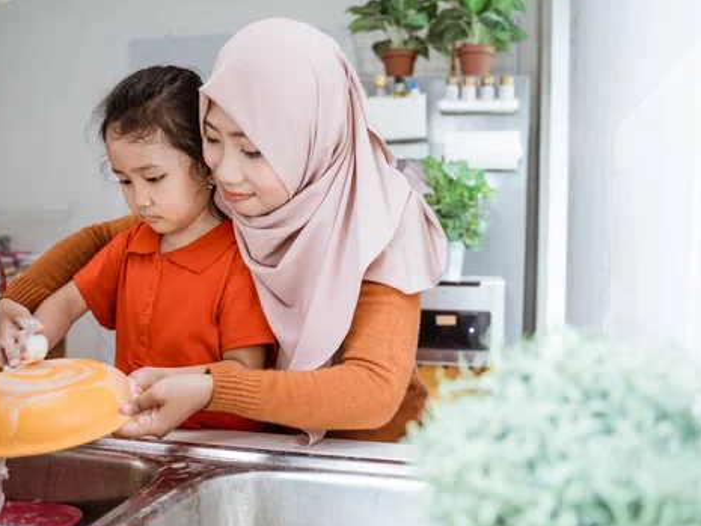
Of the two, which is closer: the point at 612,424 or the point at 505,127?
the point at 612,424

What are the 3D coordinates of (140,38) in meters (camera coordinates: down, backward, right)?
(-1.22, -4.11, -1.14)

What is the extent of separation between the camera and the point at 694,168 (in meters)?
0.56

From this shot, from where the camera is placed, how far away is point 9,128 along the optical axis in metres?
4.35

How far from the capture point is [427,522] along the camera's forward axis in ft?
1.63

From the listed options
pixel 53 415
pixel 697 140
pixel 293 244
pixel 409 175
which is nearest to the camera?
pixel 697 140

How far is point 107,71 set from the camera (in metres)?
4.18

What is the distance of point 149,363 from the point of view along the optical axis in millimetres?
1264

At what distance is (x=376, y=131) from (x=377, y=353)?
1.27ft

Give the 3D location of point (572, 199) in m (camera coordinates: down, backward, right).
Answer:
(-0.17, -2.00, 0.58)

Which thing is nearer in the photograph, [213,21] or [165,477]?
[165,477]

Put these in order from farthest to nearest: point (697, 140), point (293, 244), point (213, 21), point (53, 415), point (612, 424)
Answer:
point (213, 21), point (293, 244), point (53, 415), point (697, 140), point (612, 424)

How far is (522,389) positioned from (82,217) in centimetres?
411

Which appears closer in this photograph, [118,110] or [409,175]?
[118,110]

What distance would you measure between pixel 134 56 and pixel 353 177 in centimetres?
326

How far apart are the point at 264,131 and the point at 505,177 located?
7.62ft

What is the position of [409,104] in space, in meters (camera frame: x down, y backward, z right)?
(-0.67, -3.21, 0.25)

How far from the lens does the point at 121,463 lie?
0.96 m

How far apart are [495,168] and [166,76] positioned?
2171 mm

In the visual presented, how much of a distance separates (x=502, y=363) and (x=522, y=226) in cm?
288

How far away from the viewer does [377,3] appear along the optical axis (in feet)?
10.6

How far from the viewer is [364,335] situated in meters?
1.07

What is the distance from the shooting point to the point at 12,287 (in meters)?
1.35
